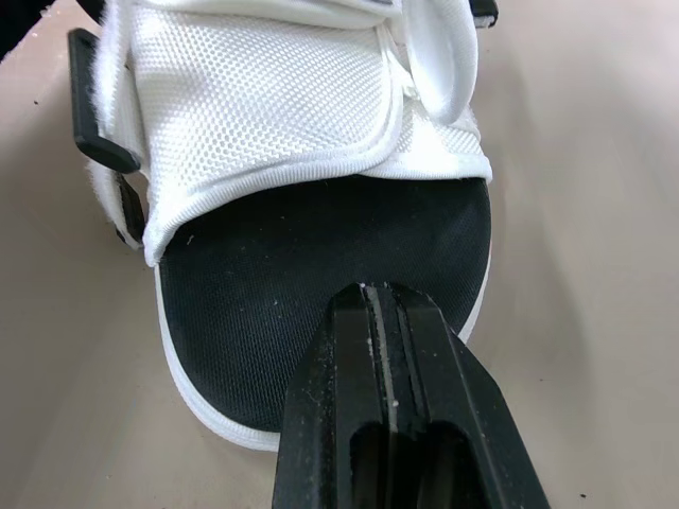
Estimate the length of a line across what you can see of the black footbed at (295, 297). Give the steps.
True size: about 9.6 cm
Opposite edges: (177, 353), (489, 207)
Size in pixels = sqrt((489 - 177)^2 + (353 - 207)^2) = 344 px
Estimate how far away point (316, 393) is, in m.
0.061
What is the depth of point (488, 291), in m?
0.121
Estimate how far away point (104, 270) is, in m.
0.117
